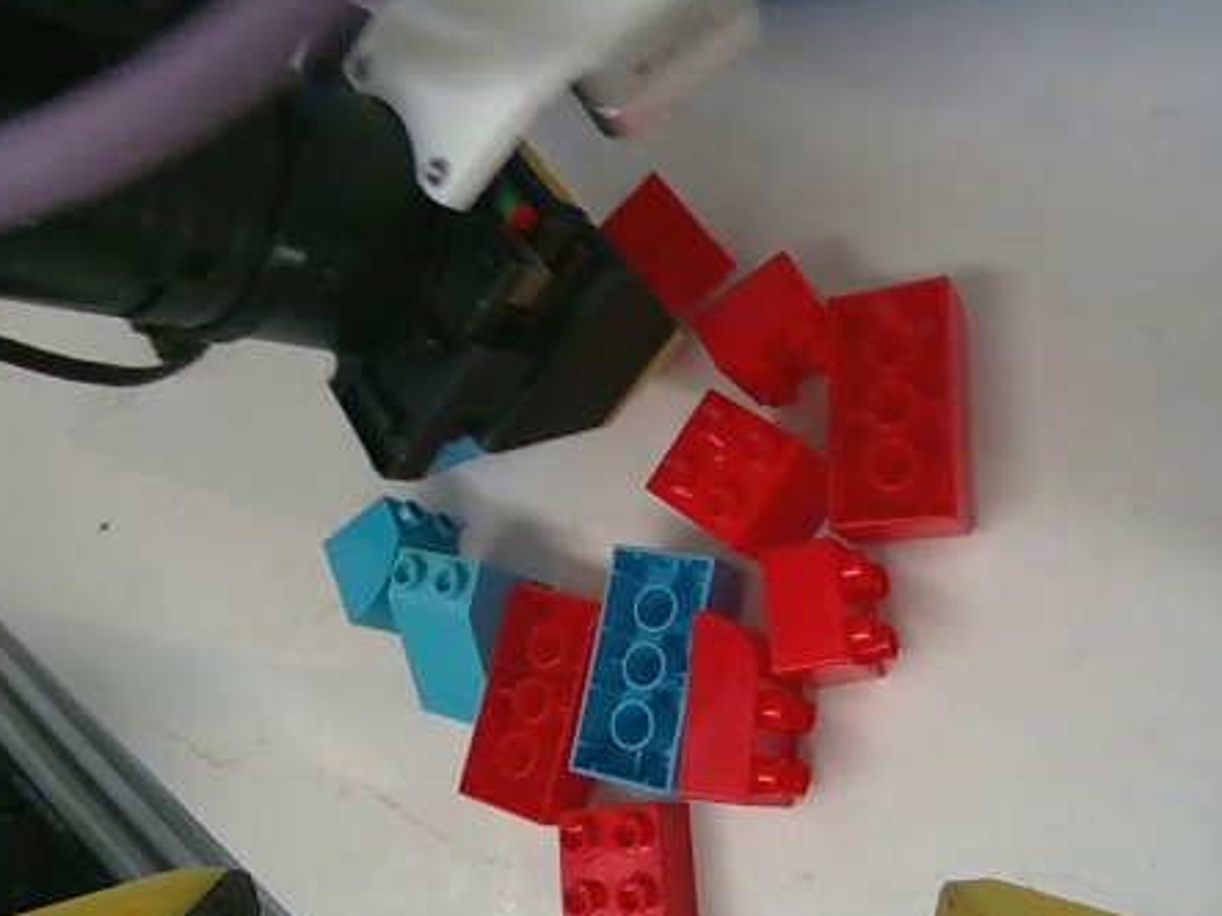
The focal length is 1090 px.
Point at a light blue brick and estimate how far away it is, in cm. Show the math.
Location: (365, 550)
Opposite edges: (342, 604), (421, 508)
Apparent size = sqrt((421 - 342)^2 + (604 - 508)^2) = 124 px
Physical size: about 3.9 cm
Depth = focal length * physical size / apparent size = 1090 * 3.9 / 124 = 34.3 cm
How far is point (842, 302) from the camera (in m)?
0.286
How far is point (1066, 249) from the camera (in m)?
0.280
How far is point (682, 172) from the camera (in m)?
0.350
